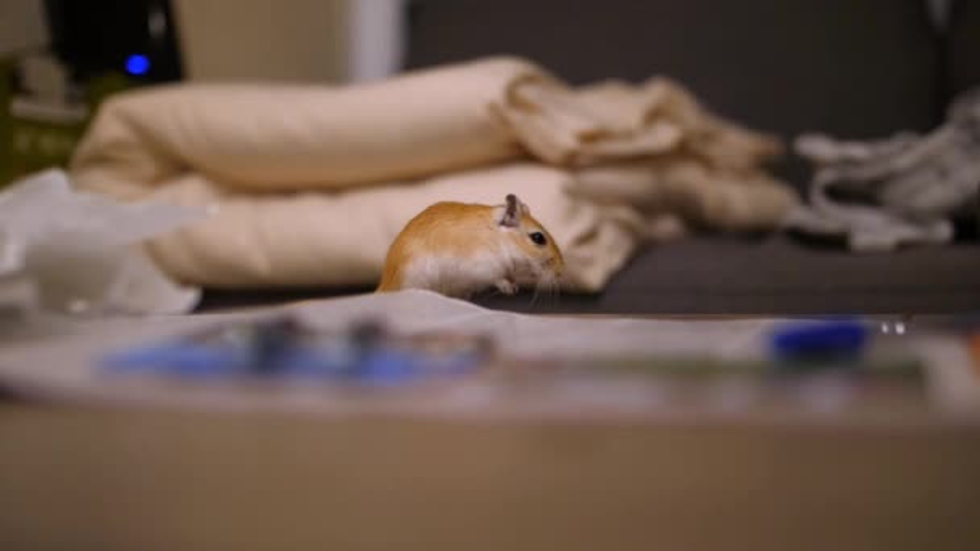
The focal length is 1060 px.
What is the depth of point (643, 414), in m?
0.374
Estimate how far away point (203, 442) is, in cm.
40.2
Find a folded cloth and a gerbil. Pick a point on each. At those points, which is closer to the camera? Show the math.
Folded cloth: at (419, 160), depth ≈ 95.4 cm
Gerbil: at (473, 250), depth ≈ 53.9 cm
Comparison: 53.9 < 95.4
Closer to the camera: gerbil
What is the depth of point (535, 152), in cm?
91.8
